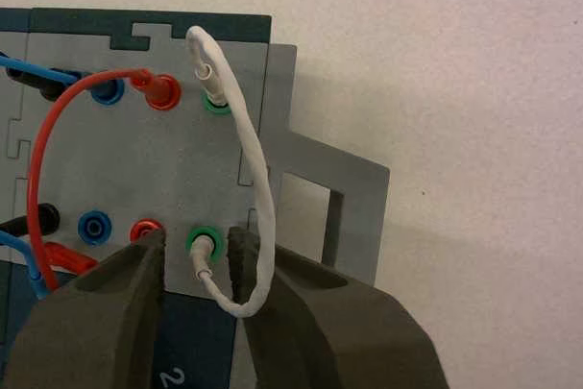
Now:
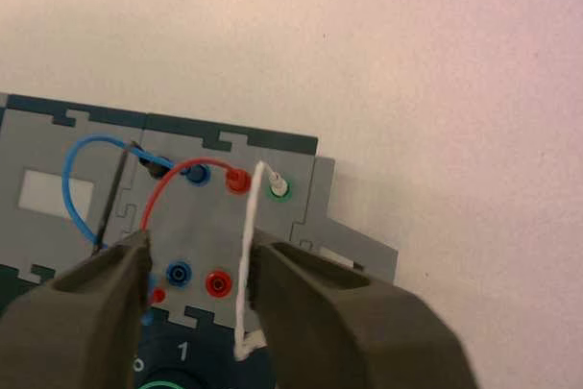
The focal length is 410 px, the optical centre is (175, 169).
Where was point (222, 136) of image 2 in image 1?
[136, 30]
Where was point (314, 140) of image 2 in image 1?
[266, 21]
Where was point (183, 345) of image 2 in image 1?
hidden
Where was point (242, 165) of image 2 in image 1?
[167, 69]
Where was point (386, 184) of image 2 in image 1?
[371, 84]
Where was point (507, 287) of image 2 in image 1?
[523, 199]
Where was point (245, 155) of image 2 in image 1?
[169, 53]
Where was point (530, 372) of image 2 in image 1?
[547, 296]
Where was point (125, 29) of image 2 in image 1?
out of view
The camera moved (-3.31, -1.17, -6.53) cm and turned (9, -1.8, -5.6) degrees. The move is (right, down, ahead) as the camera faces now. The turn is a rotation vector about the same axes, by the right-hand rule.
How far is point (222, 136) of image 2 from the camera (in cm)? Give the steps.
Same point in image 1: (136, 30)
Lens distortion: small
Corrected for the turn = (136, 30) rotated by (-9, 1.8, 5.6) degrees = (160, 96)
Shift in x = 160 - 222 = -62 px
Pixels from centre = 160 - 175 = -15 px
Depth = (focal length × move right - pixels from centre × move ahead) / shift = (410 × (-3.31) - (-15) × (-6.53)) / (-62) = (-1357.1 - 97.95) / (-62) = -1455.05 / (-62) = 23.5 cm
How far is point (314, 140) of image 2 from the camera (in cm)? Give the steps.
Same point in image 1: (266, 21)
Lens distortion: small
Corrected for the turn = (266, 21) rotated by (-9, 1.8, 5.6) degrees = (286, 99)
Shift in y = 99 - 140 = -41 px
Pixels from centre = 99 - 169 = -70 px
Depth = (focal length × move down - pixels from centre × move ahead) / shift = (410 × (-1.17) - (-70) × (-6.53)) / (-41) = (-479.7 - 457.1) / (-41) = -936.8 / (-41) = 22.8 cm
